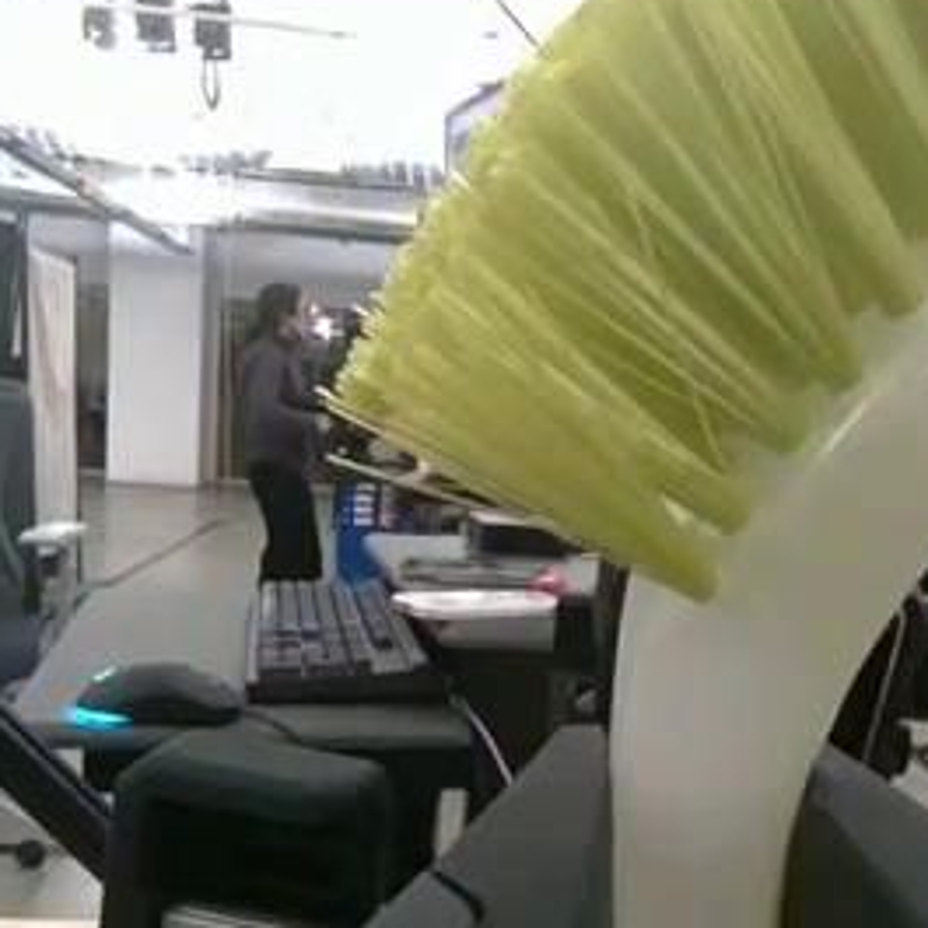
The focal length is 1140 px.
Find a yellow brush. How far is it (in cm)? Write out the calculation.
Position in the image: (779, 260)
Edge pixels: (354, 362), (898, 594)
Apparent size = √((898 − 354)² + (594 − 362)²) = 591 px
Real size ≈ 4.8 cm
Depth = focal length × real size ÷ apparent size = 1140 × 4.8 ÷ 591 = 9.3 cm
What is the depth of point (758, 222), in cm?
8.8
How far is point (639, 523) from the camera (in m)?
0.091
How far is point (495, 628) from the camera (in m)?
0.978
